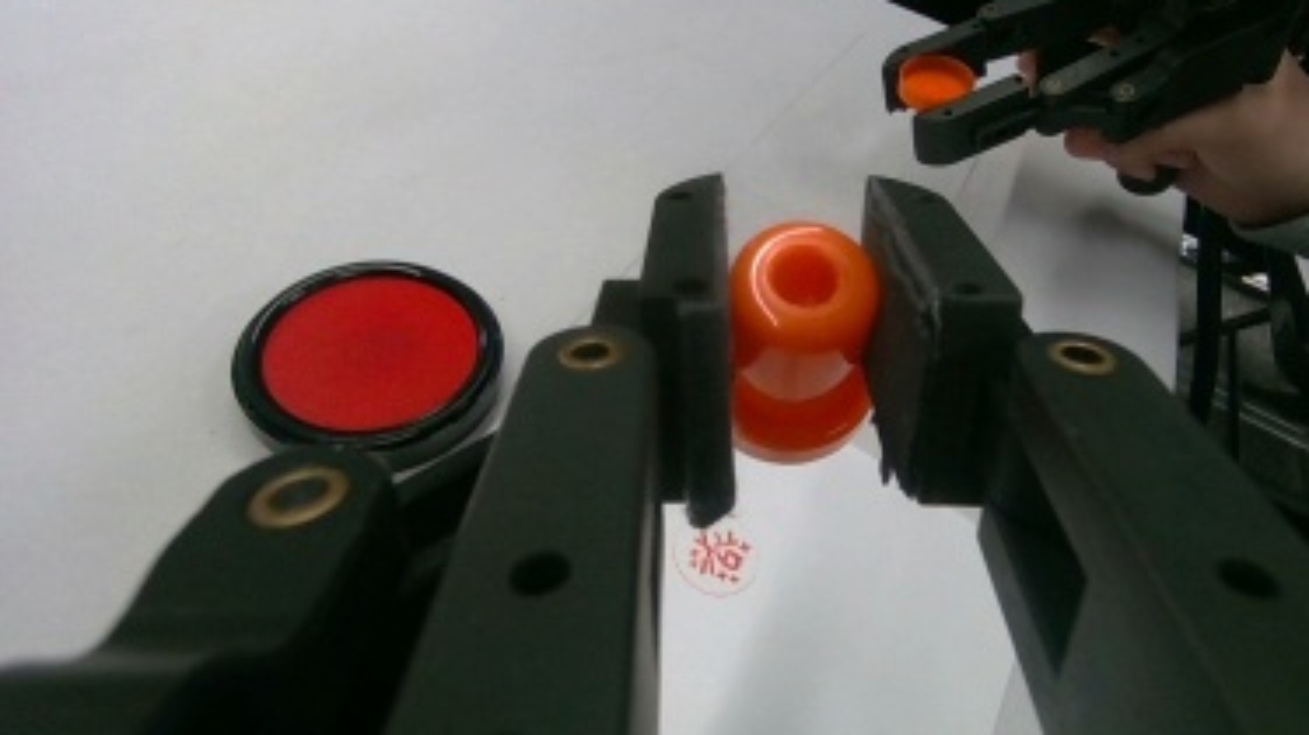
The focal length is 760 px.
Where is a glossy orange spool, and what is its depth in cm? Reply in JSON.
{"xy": [806, 292], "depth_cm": 9.5}
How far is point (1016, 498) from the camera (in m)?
0.073
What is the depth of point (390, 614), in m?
0.054
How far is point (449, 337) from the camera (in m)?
0.219
